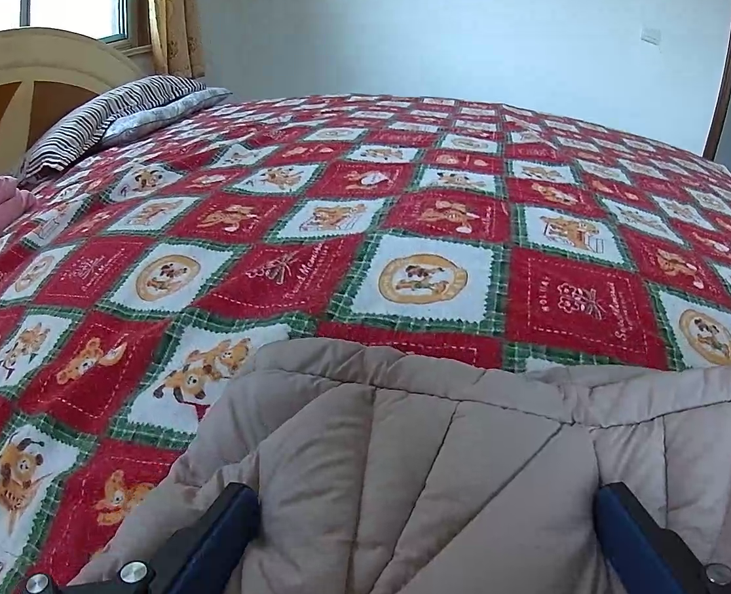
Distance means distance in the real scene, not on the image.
<question>Tell me how far it is between the spot at (x=555, y=573) and the spot at (x=222, y=335).</question>
<answer>About 7.4 in</answer>
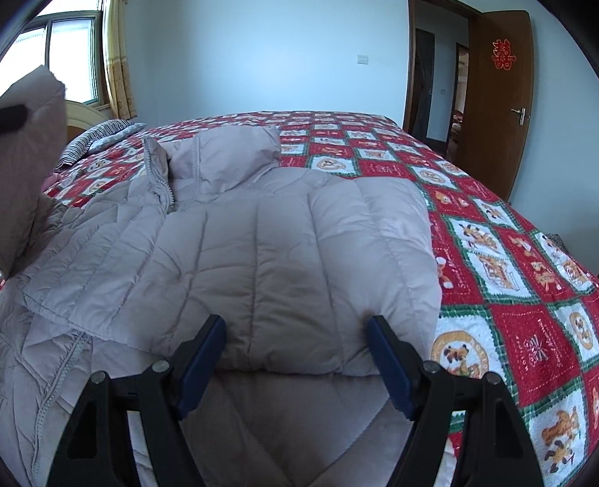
<question>Tell me how far it is between the spot at (x=129, y=274) and the spot at (x=312, y=247).</question>
<answer>About 5.1 in</answer>
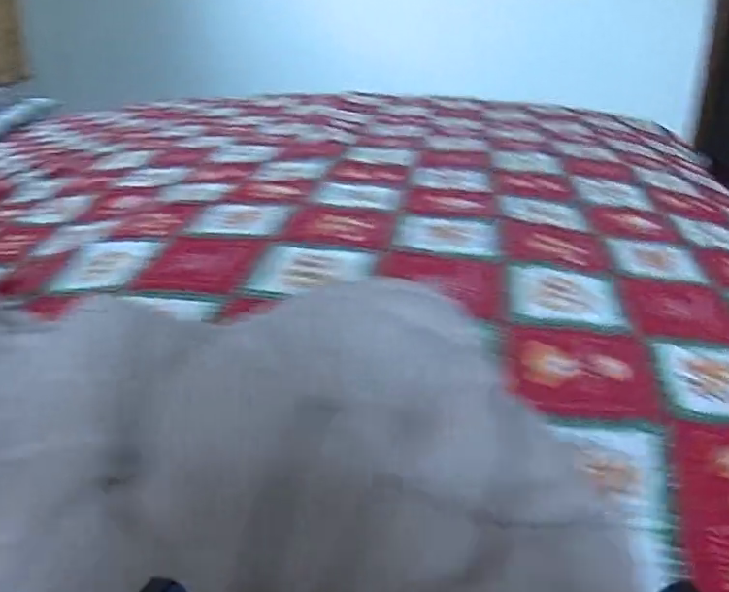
<question>Tell me how far it is between the spot at (x=579, y=338) and the spot at (x=379, y=83).</question>
<answer>About 73.4 in</answer>
